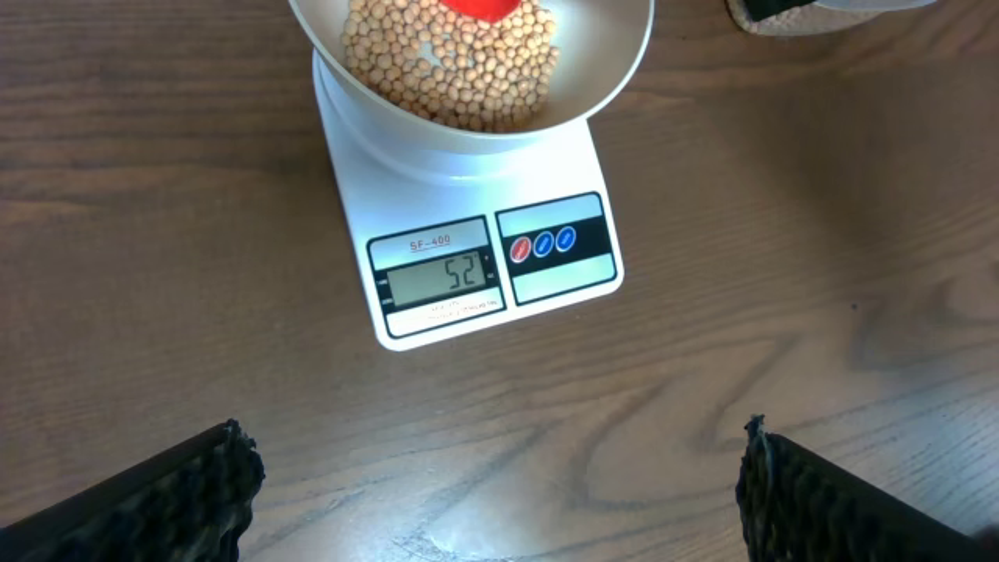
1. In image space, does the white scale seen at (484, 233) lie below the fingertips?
No.
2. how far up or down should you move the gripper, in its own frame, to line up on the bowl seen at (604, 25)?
Up 7.6 cm.
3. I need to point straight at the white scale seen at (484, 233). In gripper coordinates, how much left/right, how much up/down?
Left 1.0 cm, down 2.9 cm.
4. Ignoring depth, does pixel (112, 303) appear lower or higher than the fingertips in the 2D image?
Higher.
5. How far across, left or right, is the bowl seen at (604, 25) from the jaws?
Right 5.2 cm.
